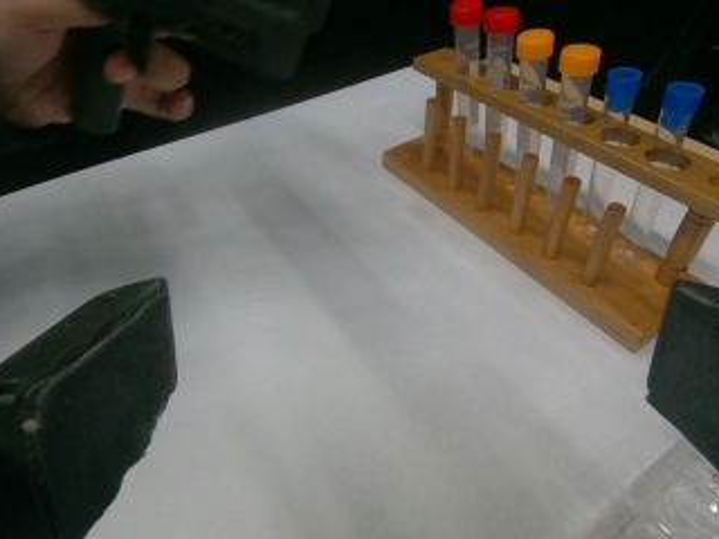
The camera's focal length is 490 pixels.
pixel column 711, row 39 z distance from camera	132.8 cm
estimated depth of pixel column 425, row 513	21.8 cm
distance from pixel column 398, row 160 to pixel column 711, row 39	142.6 cm
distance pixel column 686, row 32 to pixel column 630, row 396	140.8 cm
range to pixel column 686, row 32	126.0 cm
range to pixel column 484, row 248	34.3 cm
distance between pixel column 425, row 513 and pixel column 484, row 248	18.5 cm
